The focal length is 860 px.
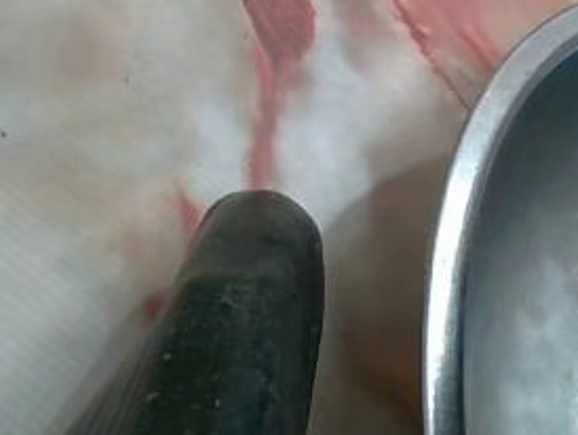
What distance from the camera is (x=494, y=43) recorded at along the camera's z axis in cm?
17.8

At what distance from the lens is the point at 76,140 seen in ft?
0.405

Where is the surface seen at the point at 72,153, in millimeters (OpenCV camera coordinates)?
(-29, -9, 122)

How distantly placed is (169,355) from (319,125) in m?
0.078

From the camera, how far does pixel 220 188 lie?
13.0 cm

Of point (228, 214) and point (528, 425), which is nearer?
point (228, 214)

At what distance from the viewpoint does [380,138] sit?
150 mm

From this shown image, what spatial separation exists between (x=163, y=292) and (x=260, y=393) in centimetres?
5.2

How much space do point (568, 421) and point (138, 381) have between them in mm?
89

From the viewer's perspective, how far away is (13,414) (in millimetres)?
101

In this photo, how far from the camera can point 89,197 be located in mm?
120

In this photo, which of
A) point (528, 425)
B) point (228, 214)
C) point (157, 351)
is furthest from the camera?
point (528, 425)

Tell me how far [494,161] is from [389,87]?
0.110 ft

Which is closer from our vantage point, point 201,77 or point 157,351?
point 157,351

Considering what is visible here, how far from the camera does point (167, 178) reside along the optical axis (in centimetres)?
12.7

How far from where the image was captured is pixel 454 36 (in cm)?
17.4

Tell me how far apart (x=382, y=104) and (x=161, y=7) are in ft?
0.138

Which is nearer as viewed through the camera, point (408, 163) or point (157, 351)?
point (157, 351)

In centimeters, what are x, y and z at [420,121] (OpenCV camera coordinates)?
(2.5, -1.8, 15.7)

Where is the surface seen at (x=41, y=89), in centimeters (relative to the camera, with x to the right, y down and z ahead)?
(-3.5, -1.8, 12.5)

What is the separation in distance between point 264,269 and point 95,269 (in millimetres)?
35

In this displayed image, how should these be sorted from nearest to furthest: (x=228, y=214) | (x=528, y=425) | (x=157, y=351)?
(x=157, y=351) < (x=228, y=214) < (x=528, y=425)

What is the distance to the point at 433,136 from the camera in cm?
15.6
